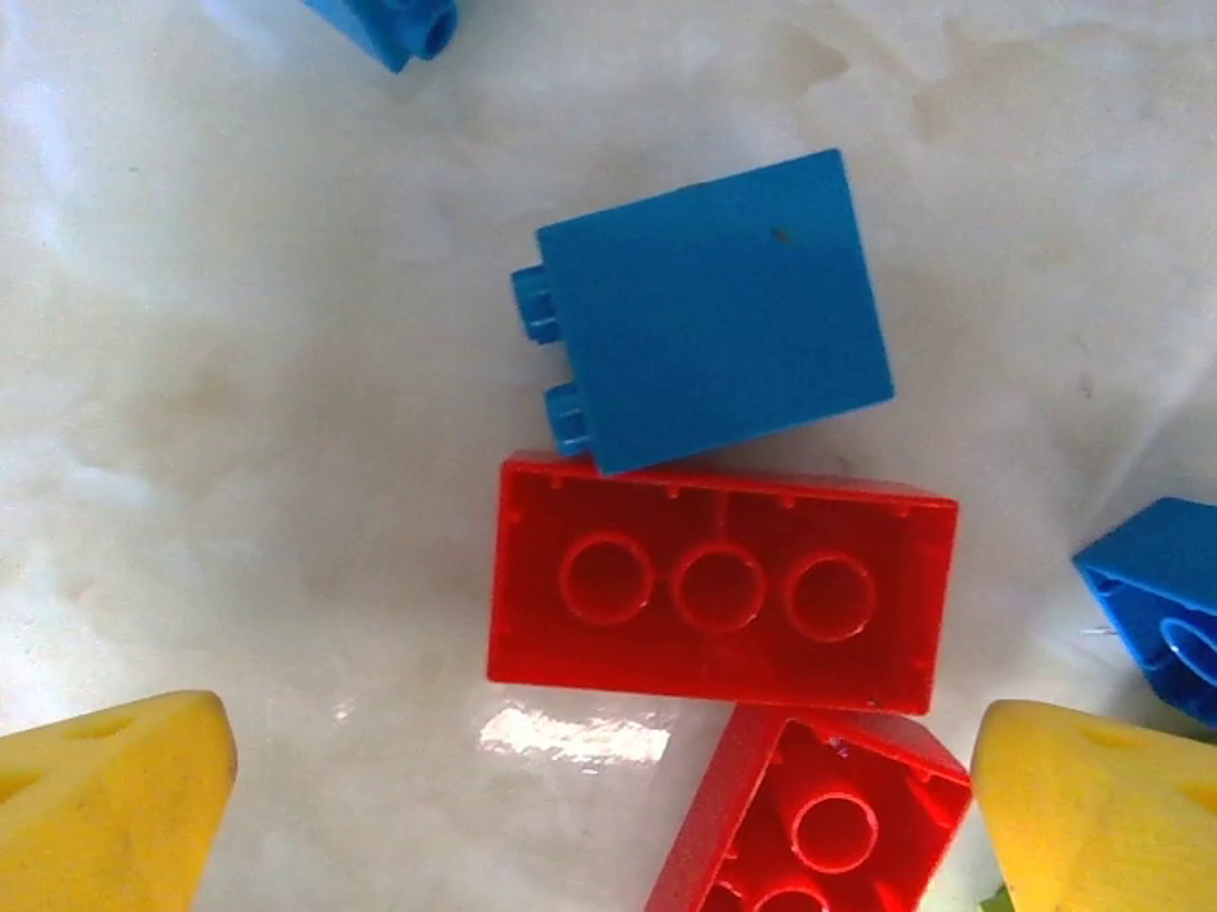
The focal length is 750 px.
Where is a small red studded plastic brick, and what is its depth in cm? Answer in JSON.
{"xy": [660, 580], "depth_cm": 10.8}
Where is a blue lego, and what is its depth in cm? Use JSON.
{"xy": [708, 304], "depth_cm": 9.1}
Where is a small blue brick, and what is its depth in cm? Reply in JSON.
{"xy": [383, 33], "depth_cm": 10.7}
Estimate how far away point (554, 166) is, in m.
0.12
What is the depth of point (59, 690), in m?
0.13
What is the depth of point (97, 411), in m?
0.12
